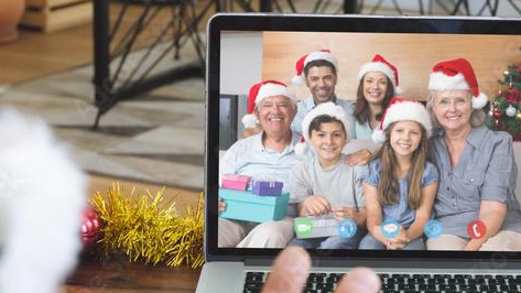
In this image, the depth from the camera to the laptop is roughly 157 cm.
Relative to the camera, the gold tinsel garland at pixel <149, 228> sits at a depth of 162 cm.
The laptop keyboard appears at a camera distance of 151 cm.
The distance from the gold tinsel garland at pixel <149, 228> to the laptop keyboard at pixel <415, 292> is 29 cm.
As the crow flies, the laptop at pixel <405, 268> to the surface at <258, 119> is 21 cm.
